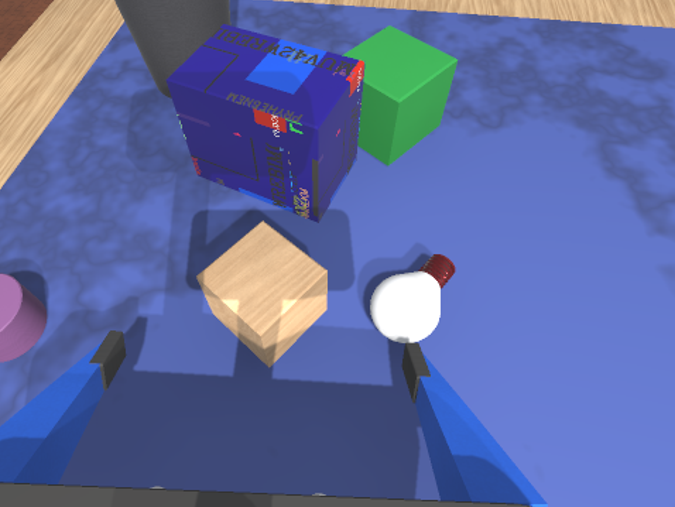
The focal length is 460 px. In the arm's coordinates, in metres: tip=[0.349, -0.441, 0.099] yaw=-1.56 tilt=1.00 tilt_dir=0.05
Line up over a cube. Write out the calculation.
Cube: pixel (266, 291)
Going straight down, the gripper lands at: (269, 369)
Gap right in the picture ≈ 0.001 m
Gap up in the picture ≈ 0.017 m
Picture right, in the arm's axes = (cos(yaw), sin(yaw)) = (cos(-1.56), sin(-1.56)) = (0.011, -1.000)
Picture up, in the arm's axes = (-sin(yaw), cos(yaw)) = (1.000, 0.011)
Move = gap right * picture right + gap up * picture up = 0.001 * (0.011, -1.000) + 0.017 * (1.000, 0.011) = (0.017, -0.001) m
Goal = tip + move = (0.349, -0.441) + (0.017, -0.001) = (0.366, -0.442) m
Length of the move = sqrt(0.017^2 + (-0.001)^2) = 0.017 m
Lined up already (within 0.02 m)? 0.017 < 0.02, so yes
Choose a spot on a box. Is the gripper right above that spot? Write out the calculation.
Box: pixel (270, 117)
Going straight down, the gripper lands at: (269, 369)
Gap right in the picture ≈ 0.001 m
Gap up in the picture ≈ 0.082 m
Picture right, in the arm's axes = (cos(yaw), sin(yaw)) = (cos(-1.56), sin(-1.56)) = (0.011, -1.000)
Picture up, in the arm's axes = (-sin(yaw), cos(yaw)) = (1.000, 0.011)
Move = gap right * picture right + gap up * picture up = 0.001 * (0.011, -1.000) + 0.082 * (1.000, 0.011) = (0.082, 0.000) m
Goal = tip + move = (0.349, -0.441) + (0.082, 0.000) = (0.431, -0.441) m
Length of the move = sqrt(0.082^2 + 0.000^2) = 0.082 m
Lined up (within 0.02 m)? 0.082 >= 0.02, so no
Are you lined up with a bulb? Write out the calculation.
Bulb: pixel (411, 301)
Going straight down, the gripper lands at: (269, 369)
Gap right in the picture ≈ 0.055 m
Gap up in the picture ≈ 0.017 m
Picture right, in the arm's axes = (cos(yaw), sin(yaw)) = (cos(-1.56), sin(-1.56)) = (0.011, -1.000)
Picture up, in the arm's axes = (-sin(yaw), cos(yaw)) = (1.000, 0.011)
Move = gap right * picture right + gap up * picture up = 0.055 * (0.011, -1.000) + 0.017 * (1.000, 0.011) = (0.018, -0.055) m
Goal = tip + move = (0.349, -0.441) + (0.018, -0.055) = (0.367, -0.496) m
Length of the move = sqrt(0.018^2 + (-0.055)^2) = 0.058 m
Lined up (within 0.02 m)? 0.058 >= 0.02, so no
